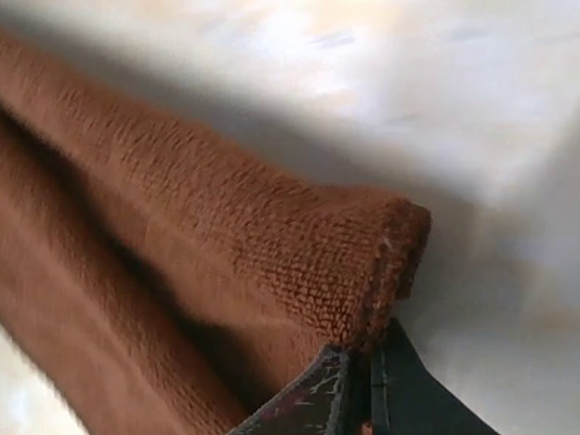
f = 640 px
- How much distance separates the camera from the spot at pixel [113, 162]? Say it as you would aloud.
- Seventeen centimetres.
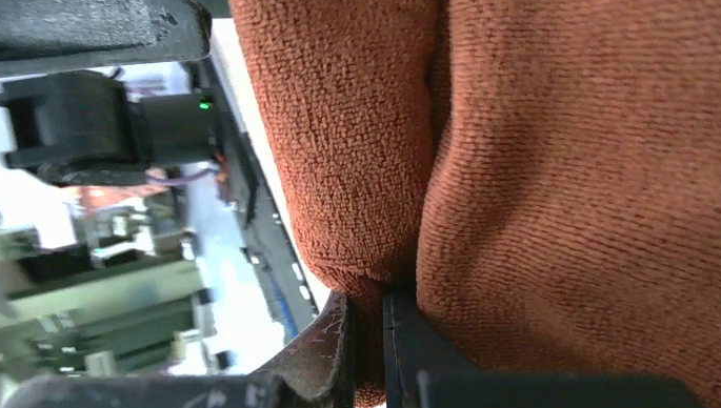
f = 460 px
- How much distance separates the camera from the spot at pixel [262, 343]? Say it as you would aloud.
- Forty-eight centimetres.
